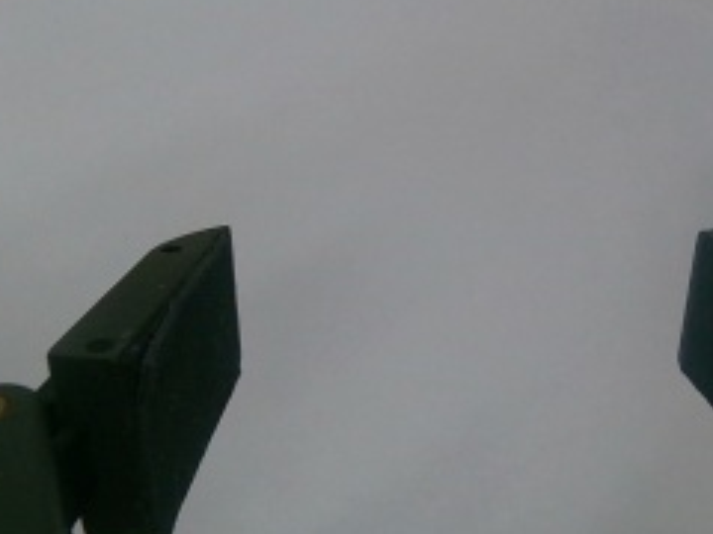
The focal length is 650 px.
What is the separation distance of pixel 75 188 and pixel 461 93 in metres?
0.185

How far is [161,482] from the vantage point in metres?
0.074

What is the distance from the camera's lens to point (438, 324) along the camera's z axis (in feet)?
0.829

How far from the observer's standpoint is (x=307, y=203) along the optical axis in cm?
27.4

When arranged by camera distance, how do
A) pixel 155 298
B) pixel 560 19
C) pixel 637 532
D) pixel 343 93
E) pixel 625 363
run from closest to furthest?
pixel 155 298 → pixel 637 532 → pixel 625 363 → pixel 343 93 → pixel 560 19

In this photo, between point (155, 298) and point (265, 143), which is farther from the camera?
point (265, 143)

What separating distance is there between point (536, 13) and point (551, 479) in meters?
0.267

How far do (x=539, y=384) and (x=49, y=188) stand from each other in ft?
0.677

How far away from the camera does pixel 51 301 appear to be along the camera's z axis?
0.777 feet

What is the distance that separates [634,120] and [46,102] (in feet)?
0.934

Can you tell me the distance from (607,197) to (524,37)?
112 mm

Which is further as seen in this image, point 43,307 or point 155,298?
point 43,307

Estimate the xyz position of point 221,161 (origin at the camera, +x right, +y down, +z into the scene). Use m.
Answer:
(-0.057, -0.045, 0.280)

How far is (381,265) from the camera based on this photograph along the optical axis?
0.865 ft

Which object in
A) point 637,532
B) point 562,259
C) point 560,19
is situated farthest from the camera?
point 560,19

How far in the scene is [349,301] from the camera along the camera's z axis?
0.253 m

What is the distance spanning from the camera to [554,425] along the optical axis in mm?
237

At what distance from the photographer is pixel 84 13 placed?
0.314m

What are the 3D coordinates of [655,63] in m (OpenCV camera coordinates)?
(0.173, -0.118, 0.360)

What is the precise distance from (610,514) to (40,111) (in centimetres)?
27.7

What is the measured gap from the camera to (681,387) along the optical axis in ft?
0.831

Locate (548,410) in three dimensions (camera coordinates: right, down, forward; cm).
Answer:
(7.3, 5.4, 24.0)
